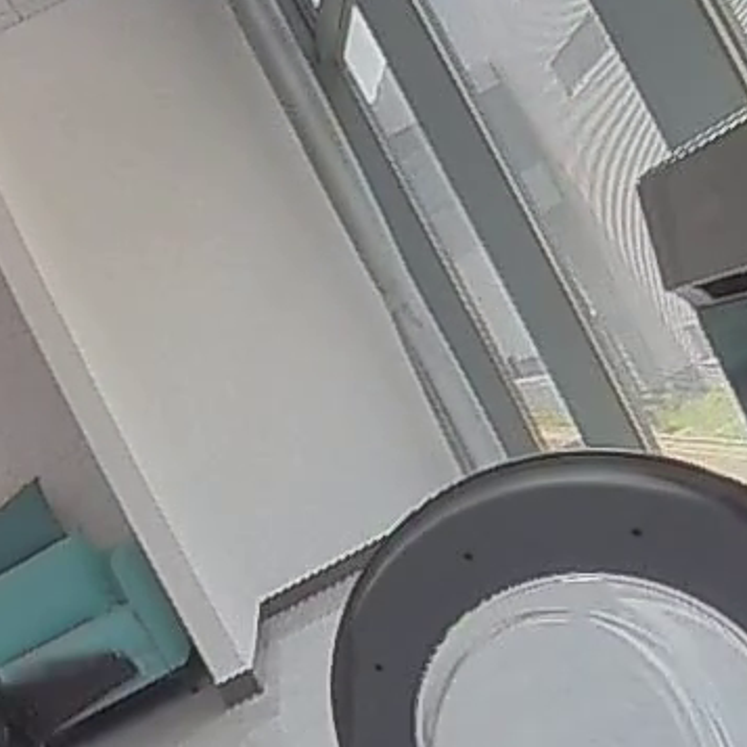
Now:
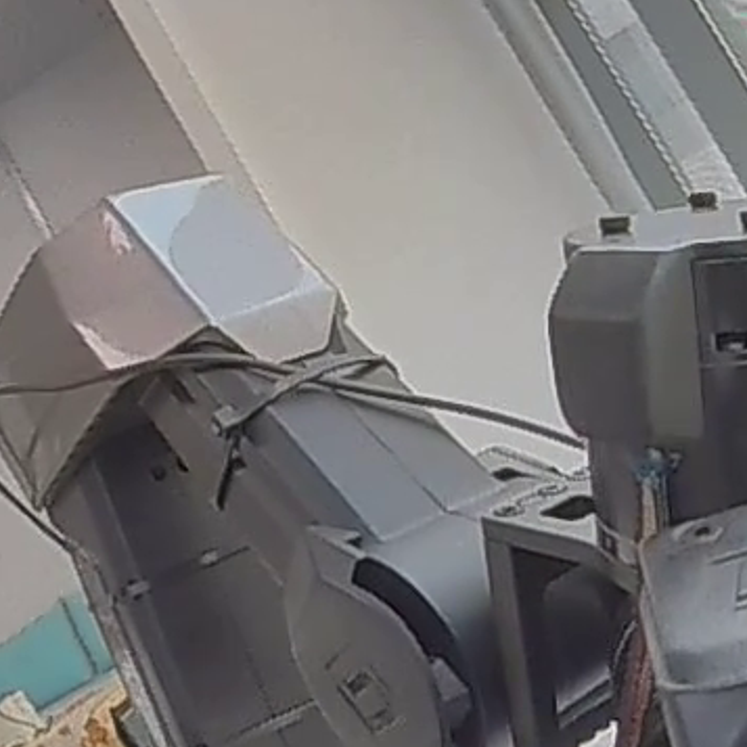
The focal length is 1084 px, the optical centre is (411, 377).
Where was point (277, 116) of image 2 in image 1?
[61, 186]
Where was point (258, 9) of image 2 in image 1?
[52, 78]
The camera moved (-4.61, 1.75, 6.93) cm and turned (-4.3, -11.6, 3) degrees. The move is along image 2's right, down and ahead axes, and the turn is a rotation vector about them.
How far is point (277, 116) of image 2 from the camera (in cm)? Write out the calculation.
In image 1: (61, 186)
Lens distortion: too large to triangulate
Depth ≈ 450.5 cm
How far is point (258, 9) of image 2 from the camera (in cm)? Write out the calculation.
In image 1: (52, 78)
Lens distortion: too large to triangulate
Depth ≈ 450.6 cm
